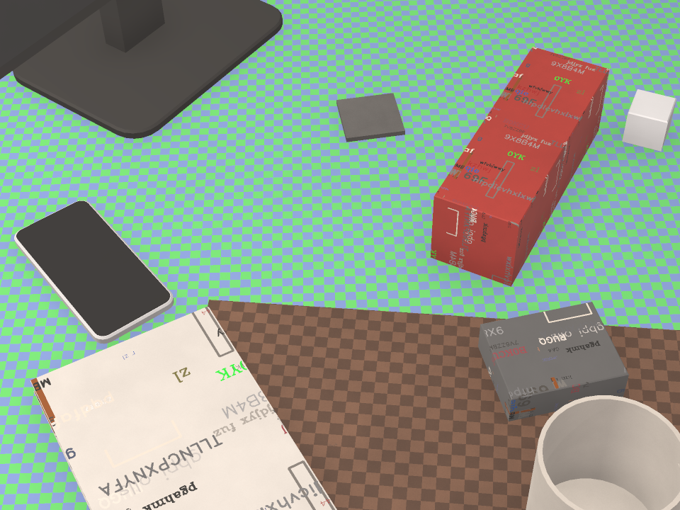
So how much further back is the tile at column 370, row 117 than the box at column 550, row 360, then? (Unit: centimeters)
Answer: 21.6 cm.
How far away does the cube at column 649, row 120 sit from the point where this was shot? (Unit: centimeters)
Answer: 103.2 cm.
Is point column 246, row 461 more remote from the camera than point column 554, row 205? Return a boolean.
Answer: False
